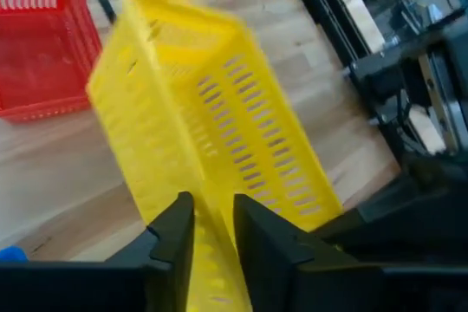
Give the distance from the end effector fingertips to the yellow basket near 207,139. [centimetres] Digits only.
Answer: 12.8
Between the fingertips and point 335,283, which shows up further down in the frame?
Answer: point 335,283
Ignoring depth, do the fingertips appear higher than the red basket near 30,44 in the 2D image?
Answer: no
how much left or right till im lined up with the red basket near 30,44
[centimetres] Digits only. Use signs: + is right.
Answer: -19.0
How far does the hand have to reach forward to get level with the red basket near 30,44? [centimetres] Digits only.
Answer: 23.3
